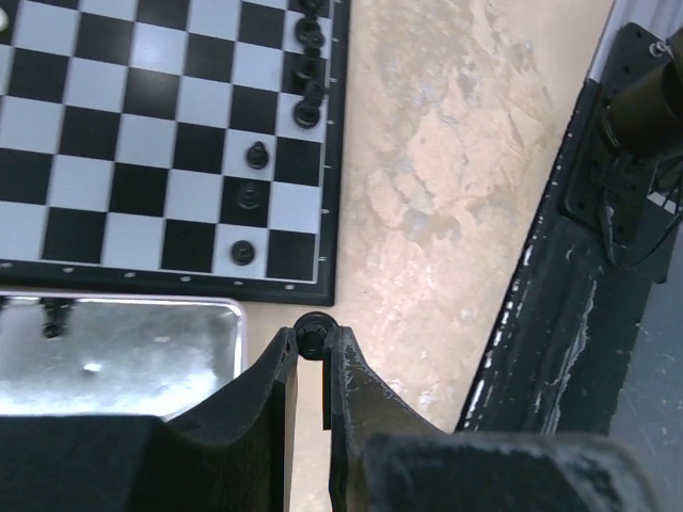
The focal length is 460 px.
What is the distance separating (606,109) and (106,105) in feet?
1.247

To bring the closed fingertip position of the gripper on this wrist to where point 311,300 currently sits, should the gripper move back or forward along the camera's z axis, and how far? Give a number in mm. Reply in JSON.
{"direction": "forward", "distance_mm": 147}

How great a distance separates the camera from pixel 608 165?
374 mm

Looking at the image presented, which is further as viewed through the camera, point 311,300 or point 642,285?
point 642,285

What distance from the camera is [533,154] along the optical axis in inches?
14.69

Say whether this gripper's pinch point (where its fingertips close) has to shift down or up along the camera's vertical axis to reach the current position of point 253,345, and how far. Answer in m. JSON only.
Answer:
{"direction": "down", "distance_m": 0.031}

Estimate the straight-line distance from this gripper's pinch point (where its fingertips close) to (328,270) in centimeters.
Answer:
15.2

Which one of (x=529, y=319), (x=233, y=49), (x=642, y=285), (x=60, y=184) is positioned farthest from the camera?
(x=642, y=285)

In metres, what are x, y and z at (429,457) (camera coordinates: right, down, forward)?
(0.006, 0.014, 0.032)

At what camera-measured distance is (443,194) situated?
347mm

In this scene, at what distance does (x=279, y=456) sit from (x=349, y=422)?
23 mm

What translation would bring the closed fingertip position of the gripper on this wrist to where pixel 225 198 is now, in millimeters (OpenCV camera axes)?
(-66, -62, 142)

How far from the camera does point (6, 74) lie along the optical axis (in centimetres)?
26.9

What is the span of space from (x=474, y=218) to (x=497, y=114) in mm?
92

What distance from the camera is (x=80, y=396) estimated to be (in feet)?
0.871

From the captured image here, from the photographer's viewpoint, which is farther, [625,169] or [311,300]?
[625,169]

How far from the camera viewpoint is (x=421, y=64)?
0.360 meters

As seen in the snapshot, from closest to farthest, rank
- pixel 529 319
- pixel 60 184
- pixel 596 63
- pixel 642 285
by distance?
1. pixel 60 184
2. pixel 529 319
3. pixel 642 285
4. pixel 596 63

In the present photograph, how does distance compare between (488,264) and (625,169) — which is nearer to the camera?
(488,264)

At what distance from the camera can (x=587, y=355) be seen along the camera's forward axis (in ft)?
1.136

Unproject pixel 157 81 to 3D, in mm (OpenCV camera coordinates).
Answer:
(-117, -111, 291)

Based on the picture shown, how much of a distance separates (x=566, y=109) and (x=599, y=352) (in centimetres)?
20.4

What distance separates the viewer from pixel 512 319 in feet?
1.120

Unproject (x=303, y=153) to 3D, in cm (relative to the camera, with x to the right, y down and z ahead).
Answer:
(-2.5, -6.9, 30.7)

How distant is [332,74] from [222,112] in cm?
8.2

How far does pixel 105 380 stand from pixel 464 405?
9.32 inches

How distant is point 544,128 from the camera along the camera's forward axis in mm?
380
